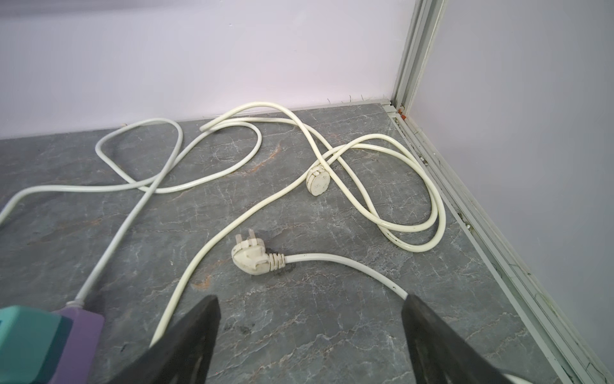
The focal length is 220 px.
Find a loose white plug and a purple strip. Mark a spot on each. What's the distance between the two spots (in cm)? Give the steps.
Loose white plug: pixel (253, 259), depth ≈ 21.9 cm
Purple strip: pixel (79, 332), depth ≈ 18.2 cm
Difference in the image plane ≈ 14.4 cm
Depth difference = 21.9 - 18.2 = 3.7 cm
Straight-line distance = sqrt(difference in the image plane^2 + depth difference^2) = sqrt(14.4^2 + 3.7^2) = 14.9 cm
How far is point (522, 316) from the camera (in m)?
0.21
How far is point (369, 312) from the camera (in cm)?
21.0
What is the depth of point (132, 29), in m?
0.35
